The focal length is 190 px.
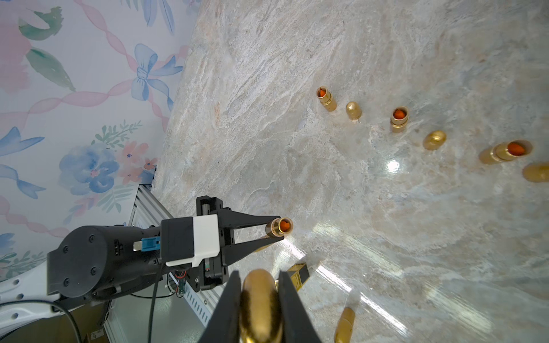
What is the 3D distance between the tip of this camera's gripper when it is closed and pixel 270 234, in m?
0.144

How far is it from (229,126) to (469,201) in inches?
16.51

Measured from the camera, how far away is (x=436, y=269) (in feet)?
0.798

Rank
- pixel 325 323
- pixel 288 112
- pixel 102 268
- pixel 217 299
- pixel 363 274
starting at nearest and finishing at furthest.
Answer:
pixel 325 323 < pixel 102 268 < pixel 363 274 < pixel 288 112 < pixel 217 299

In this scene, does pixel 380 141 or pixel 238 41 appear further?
pixel 238 41

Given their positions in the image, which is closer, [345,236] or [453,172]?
[453,172]

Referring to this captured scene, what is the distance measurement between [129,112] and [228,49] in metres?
0.349

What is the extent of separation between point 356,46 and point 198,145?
40.3 cm

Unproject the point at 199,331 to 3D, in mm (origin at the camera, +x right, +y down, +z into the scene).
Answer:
(-152, 361, 464)

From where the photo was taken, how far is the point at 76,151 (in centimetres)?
51.4

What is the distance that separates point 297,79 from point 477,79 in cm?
24.1

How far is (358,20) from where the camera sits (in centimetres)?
30.9

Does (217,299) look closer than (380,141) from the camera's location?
No

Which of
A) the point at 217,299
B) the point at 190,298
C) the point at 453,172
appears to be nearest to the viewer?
the point at 453,172

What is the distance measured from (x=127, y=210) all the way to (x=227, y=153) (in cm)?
50.0

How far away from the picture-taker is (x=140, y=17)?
1.668 ft

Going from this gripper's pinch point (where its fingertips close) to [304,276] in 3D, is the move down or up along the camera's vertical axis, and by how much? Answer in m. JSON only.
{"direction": "down", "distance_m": 0.109}

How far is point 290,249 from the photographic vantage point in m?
0.353

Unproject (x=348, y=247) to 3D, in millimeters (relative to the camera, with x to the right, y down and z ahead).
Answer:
(134, 111, 300)

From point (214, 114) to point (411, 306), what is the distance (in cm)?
49.8

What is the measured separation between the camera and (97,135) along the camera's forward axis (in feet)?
1.753

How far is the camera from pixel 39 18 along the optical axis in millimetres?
388

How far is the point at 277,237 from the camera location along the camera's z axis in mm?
235

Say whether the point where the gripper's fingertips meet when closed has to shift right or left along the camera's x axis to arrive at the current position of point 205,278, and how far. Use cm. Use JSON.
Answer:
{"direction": "left", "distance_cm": 6.5}

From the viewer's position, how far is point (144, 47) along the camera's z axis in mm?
541

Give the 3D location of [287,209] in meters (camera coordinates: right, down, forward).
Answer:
(0.046, 0.067, 0.360)

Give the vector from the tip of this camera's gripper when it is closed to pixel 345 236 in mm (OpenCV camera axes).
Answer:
(131, 45, 208)
